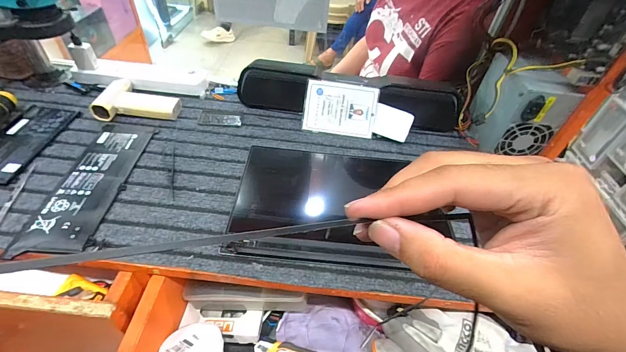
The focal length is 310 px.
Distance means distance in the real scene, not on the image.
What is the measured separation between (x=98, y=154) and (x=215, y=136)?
18.4 cm

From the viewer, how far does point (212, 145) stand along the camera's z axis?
0.553 m

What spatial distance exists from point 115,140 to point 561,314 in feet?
1.999

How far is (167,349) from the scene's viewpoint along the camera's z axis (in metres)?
0.405

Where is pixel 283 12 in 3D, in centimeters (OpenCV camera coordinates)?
(-5.6, -30.8, 59.2)

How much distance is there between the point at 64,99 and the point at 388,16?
0.750m

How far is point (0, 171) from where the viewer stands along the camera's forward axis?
1.530 ft

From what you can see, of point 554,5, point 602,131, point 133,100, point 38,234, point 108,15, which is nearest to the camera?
point 38,234

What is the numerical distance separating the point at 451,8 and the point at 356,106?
0.907 ft

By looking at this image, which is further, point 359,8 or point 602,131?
point 359,8

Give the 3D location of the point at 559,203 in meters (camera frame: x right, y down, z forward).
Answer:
(0.097, 0.011, 0.124)

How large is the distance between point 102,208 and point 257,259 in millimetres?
232

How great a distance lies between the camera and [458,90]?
0.648 meters

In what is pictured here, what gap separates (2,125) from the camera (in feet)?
1.735

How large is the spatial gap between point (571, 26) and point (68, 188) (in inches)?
29.75

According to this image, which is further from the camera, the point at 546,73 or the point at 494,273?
the point at 546,73

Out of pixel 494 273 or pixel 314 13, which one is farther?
pixel 314 13

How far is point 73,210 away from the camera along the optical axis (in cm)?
42.8

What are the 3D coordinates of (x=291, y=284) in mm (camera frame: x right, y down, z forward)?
(-26, 133, 385)

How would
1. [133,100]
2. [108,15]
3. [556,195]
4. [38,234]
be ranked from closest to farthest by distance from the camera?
[556,195], [38,234], [133,100], [108,15]

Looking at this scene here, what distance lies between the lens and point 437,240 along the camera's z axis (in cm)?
13.7

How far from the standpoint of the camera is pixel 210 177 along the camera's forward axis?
0.502 m

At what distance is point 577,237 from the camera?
12.4 cm
